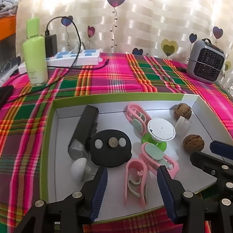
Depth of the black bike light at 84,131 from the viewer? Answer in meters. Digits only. 0.134
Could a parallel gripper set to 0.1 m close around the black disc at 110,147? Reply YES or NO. YES
